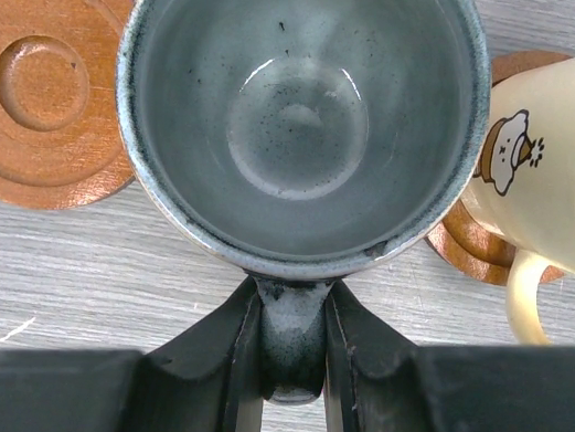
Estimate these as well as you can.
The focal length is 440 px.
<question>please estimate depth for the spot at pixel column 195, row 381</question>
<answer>about 42 mm</answer>
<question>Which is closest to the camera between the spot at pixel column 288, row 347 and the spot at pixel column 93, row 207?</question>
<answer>the spot at pixel column 288, row 347</answer>
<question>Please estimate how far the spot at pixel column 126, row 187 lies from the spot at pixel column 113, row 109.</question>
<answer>about 36 mm</answer>
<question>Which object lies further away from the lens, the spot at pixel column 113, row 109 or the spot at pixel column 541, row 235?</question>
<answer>the spot at pixel column 113, row 109</answer>
